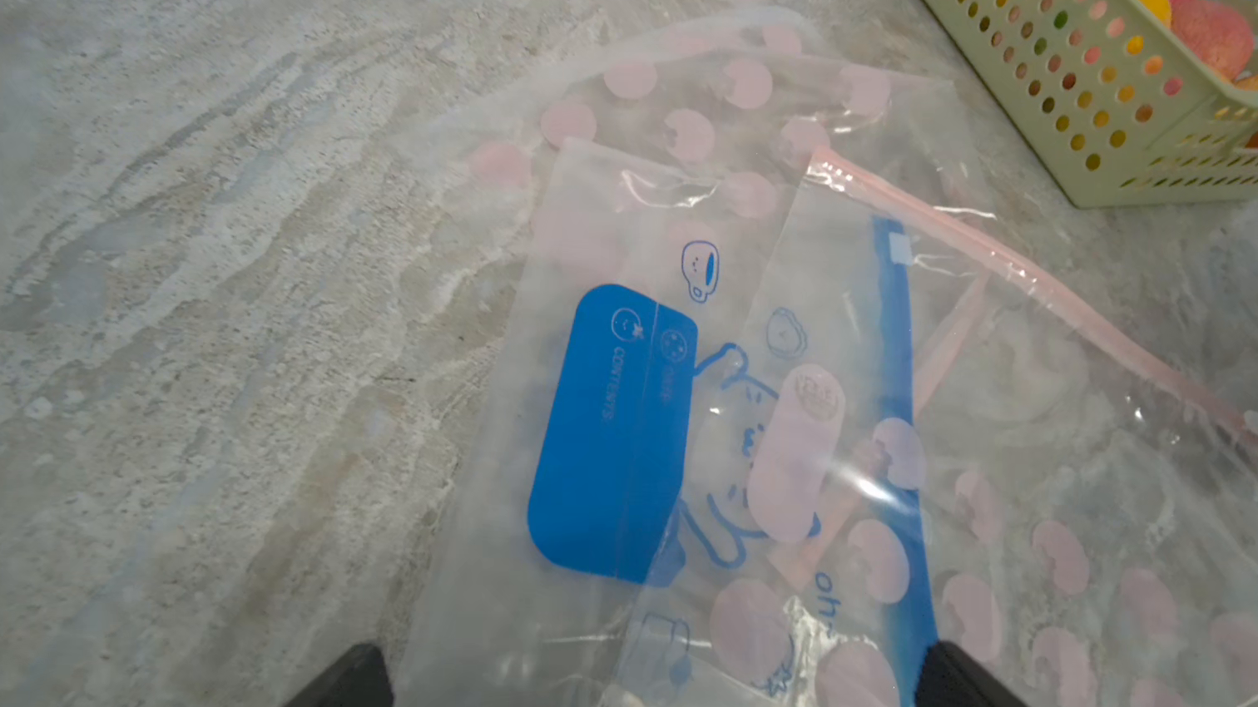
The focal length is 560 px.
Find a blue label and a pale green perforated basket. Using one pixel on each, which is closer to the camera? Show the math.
Blue label: at (612, 436), depth ≈ 18.0 cm
Pale green perforated basket: at (1020, 20), depth ≈ 34.8 cm
Compare the depths: 18.0 < 34.8
Answer: blue label
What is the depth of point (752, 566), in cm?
18.1
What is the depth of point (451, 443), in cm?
17.6
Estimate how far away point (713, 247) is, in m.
0.239
